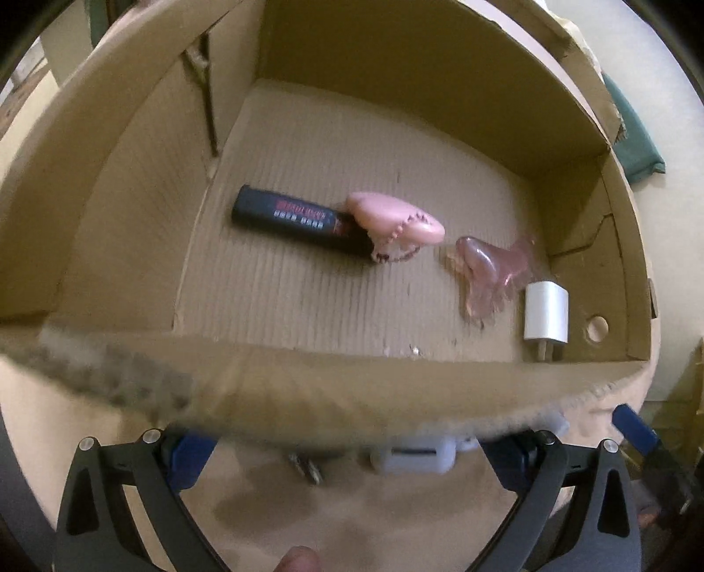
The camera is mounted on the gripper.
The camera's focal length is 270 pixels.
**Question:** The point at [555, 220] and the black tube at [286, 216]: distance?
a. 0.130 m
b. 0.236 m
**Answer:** b

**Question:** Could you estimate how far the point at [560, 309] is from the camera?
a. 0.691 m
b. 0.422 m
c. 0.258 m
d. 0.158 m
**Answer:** d

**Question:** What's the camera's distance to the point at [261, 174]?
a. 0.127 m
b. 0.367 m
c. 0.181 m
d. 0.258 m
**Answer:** a

